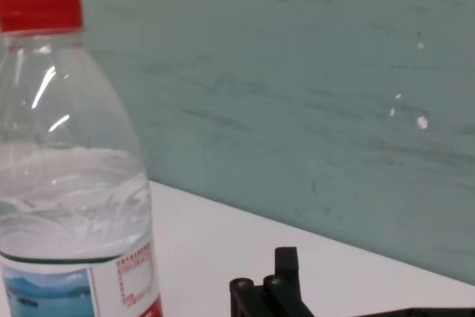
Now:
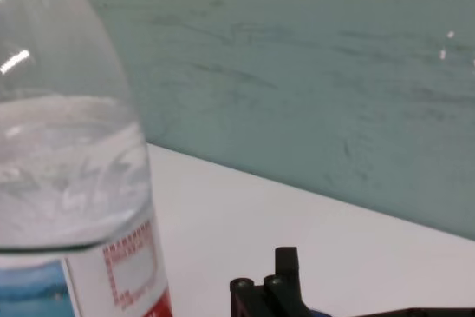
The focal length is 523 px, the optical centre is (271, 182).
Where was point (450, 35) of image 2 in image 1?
[398, 96]
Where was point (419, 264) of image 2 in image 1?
[370, 288]
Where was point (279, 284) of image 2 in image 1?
on the gripper
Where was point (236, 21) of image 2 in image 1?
[220, 73]
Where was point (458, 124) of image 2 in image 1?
[405, 170]
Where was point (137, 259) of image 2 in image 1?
[140, 270]
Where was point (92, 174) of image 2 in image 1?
[112, 207]
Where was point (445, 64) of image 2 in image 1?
[394, 120]
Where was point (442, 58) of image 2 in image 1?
[391, 115]
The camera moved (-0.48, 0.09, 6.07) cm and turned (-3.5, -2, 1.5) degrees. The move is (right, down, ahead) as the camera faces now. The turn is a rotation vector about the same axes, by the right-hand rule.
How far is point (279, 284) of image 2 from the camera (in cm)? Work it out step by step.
In image 1: it moves with the camera, so can't triangulate
Depth by eye: about 15.1 cm
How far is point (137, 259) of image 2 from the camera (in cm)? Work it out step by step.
In image 1: (140, 270)
Lens distortion: small
Without the rotation = (140, 270) rotated by (3.5, 2, -1.5) degrees = (162, 240)
Parallax in x = 162 - 137 = 25 px
Pixels from centre = 162 - 271 = -109 px
Depth = (focal length * move right - pixels from centre * move ahead) / parallax = (523 * (-0.48) - (-109) * 6.07) / 25 = (-251.04 - (-661.63)) / 25 = 410.59 / 25 = 16.4 cm
